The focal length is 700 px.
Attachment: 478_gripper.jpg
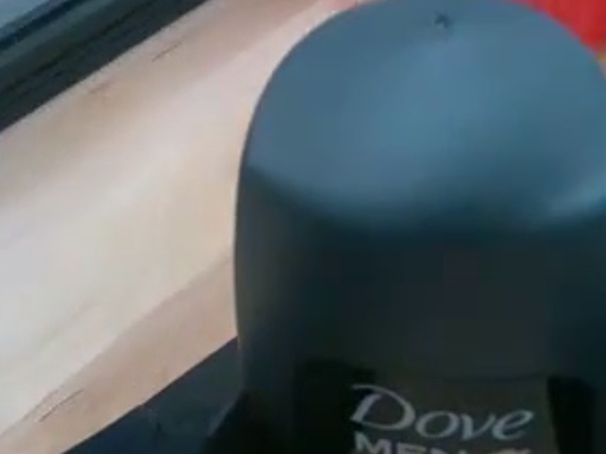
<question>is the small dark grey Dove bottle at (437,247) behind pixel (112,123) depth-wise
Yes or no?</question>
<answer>no</answer>
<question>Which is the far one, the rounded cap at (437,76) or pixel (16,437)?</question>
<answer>pixel (16,437)</answer>
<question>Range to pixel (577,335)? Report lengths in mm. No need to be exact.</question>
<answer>64</answer>
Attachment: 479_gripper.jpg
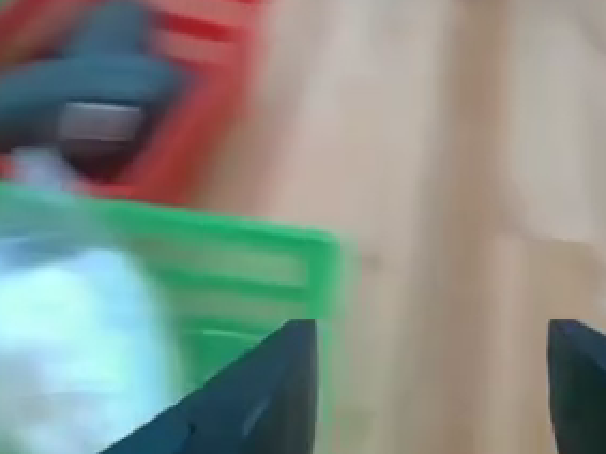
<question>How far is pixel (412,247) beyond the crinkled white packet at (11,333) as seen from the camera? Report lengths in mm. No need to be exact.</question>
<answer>114</answer>
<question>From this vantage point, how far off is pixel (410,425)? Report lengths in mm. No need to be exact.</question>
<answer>258</answer>
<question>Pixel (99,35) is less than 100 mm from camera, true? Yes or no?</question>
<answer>no</answer>
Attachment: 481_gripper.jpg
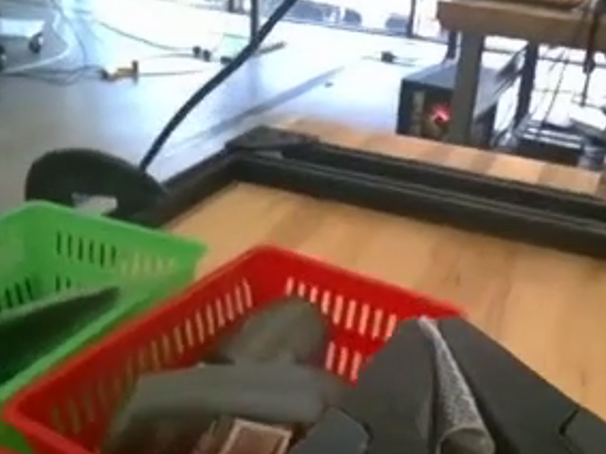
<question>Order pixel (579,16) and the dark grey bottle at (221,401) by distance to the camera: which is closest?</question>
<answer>dark grey bottle at (221,401)</answer>
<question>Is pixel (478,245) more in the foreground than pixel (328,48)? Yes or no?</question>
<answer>yes</answer>
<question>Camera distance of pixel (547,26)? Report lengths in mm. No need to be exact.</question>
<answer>1565</answer>
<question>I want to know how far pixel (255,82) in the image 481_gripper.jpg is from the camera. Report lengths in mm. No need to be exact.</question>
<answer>3968</answer>
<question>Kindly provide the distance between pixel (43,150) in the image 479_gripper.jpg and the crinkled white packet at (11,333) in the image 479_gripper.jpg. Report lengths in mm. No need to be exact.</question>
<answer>106</answer>
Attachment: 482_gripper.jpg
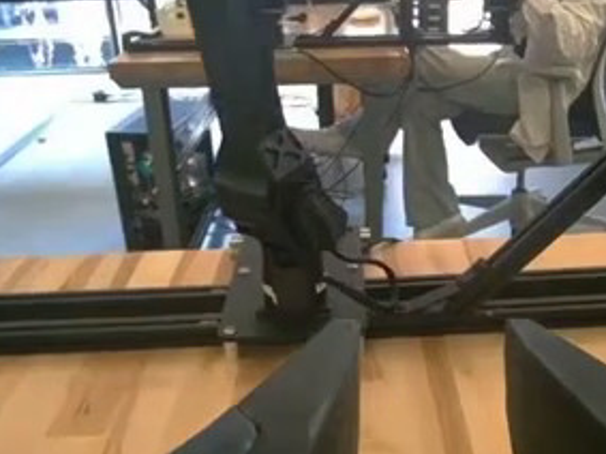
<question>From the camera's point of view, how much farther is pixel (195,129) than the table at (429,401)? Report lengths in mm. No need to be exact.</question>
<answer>2028</answer>
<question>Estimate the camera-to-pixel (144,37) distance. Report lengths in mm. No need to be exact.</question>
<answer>2003</answer>
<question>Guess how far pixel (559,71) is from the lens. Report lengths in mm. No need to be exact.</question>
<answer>1826</answer>
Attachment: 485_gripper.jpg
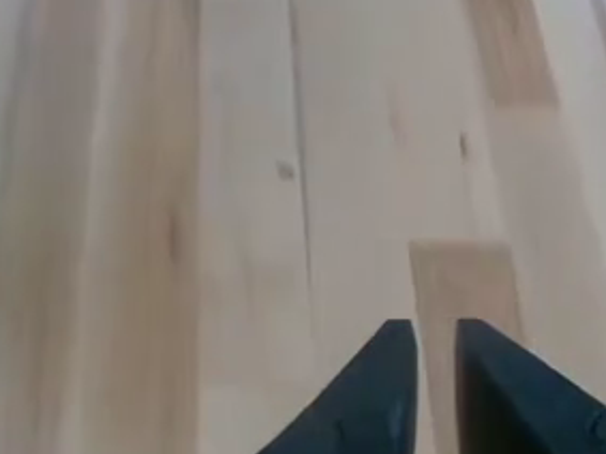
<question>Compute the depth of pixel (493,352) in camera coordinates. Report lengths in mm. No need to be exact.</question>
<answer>89</answer>
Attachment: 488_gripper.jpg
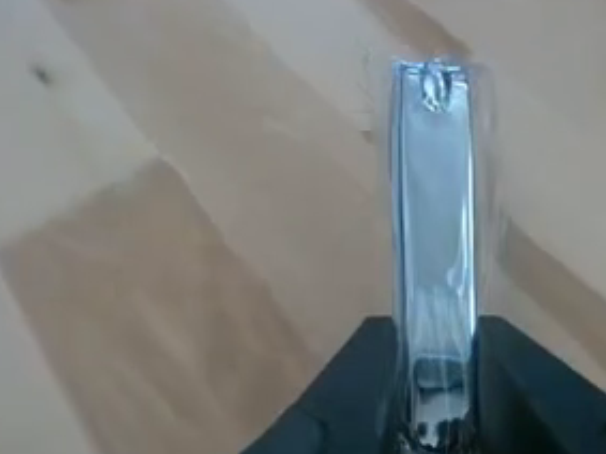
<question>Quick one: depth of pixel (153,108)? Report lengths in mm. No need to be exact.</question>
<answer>193</answer>
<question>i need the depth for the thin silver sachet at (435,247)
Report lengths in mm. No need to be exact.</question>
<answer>110</answer>
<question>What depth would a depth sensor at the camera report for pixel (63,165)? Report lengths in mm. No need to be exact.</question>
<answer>185</answer>
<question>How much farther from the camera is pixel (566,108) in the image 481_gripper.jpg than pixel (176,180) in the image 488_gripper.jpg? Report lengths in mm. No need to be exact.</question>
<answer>2829</answer>
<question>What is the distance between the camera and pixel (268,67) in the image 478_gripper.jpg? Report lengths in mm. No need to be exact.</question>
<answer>236</answer>
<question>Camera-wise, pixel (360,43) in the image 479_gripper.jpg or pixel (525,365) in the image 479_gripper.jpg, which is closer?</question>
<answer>pixel (525,365) in the image 479_gripper.jpg</answer>
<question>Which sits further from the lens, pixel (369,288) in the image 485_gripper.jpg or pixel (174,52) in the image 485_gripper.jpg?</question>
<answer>pixel (174,52) in the image 485_gripper.jpg</answer>
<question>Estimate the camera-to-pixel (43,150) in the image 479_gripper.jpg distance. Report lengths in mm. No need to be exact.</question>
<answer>284</answer>
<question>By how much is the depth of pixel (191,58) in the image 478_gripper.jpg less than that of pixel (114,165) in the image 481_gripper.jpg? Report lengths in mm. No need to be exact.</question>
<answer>236</answer>
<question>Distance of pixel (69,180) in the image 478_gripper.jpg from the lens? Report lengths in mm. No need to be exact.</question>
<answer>218</answer>
